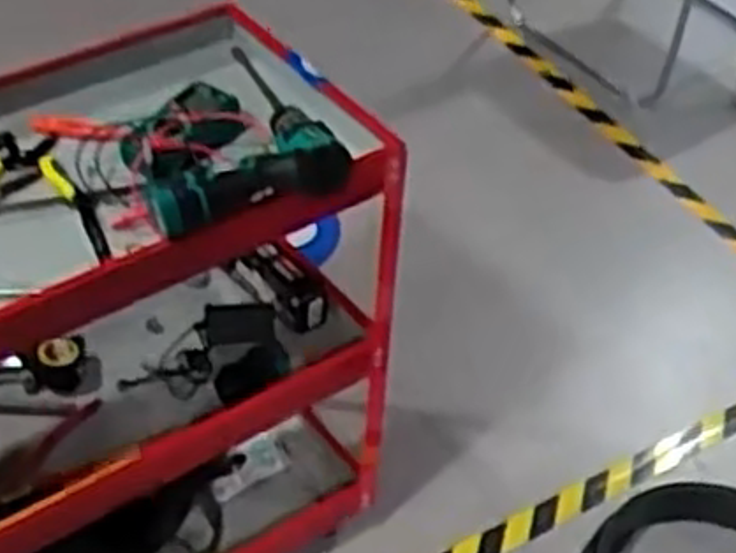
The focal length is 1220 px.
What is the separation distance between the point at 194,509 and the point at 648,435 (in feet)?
2.46

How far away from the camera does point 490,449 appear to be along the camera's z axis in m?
1.82

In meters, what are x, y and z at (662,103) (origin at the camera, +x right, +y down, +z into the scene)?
(0.593, -0.348, 2.423)

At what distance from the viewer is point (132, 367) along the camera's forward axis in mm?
1530

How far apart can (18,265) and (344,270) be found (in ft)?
2.82

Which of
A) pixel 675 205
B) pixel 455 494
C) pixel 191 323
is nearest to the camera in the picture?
pixel 191 323

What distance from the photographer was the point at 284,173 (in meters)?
1.23

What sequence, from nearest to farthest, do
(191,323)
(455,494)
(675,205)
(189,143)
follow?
(189,143) → (191,323) → (455,494) → (675,205)

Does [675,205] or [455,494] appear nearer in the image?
[455,494]

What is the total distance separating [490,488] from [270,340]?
18.35 inches

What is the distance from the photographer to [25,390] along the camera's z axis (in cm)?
148.3

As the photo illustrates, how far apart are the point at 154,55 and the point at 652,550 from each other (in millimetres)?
973

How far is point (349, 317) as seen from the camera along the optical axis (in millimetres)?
1562

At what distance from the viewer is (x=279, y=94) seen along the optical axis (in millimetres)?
1433

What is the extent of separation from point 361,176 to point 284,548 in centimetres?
64.0

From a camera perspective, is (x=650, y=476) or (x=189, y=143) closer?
(x=189, y=143)

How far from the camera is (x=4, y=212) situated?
125.8cm

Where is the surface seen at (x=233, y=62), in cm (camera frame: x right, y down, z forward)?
(-15.8, -25.4, 147.5)

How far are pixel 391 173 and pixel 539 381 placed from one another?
803 millimetres

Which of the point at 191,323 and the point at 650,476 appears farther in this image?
the point at 650,476

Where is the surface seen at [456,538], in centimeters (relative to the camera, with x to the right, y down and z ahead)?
(12.9, 37.8, 175.2)

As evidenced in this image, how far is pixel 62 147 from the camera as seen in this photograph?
4.390ft

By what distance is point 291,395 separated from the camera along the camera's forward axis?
147.8 centimetres
